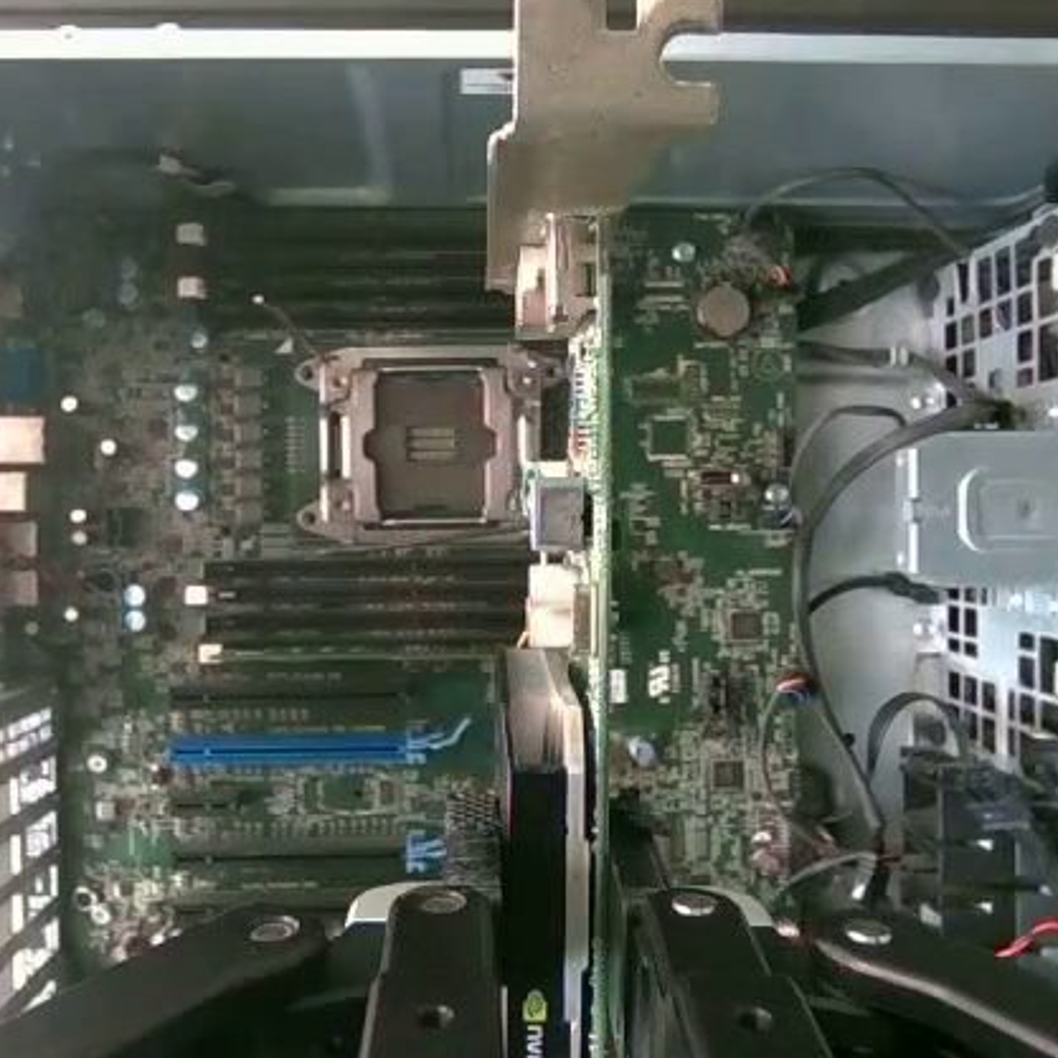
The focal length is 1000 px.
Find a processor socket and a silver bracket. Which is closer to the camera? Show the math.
Processor socket: pixel (432, 427), depth ≈ 38.4 cm
Silver bracket: pixel (1011, 508), depth ≈ 31.3 cm
Comparison: 31.3 < 38.4
Answer: silver bracket
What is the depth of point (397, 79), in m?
0.273
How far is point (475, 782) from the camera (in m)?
0.386
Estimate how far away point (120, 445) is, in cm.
38.1
